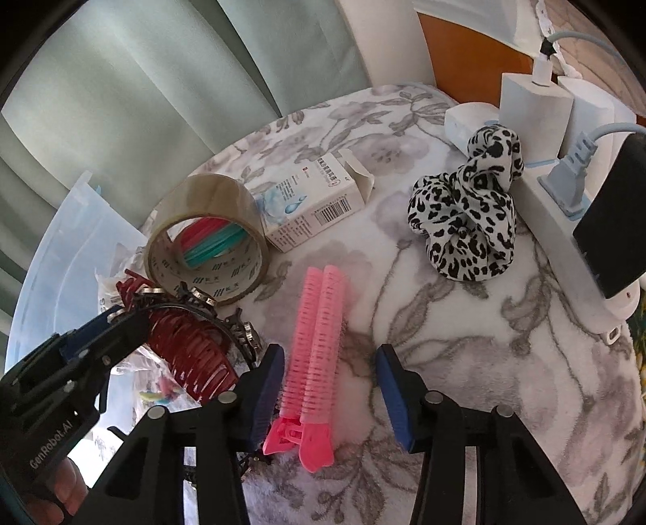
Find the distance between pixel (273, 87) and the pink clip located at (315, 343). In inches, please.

12.1in

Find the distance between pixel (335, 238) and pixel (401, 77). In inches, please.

11.0in

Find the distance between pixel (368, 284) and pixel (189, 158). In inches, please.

13.7in

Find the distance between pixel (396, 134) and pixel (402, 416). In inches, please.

8.7in

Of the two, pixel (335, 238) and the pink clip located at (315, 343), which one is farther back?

Pixel (335, 238)

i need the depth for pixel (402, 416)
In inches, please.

2.8in

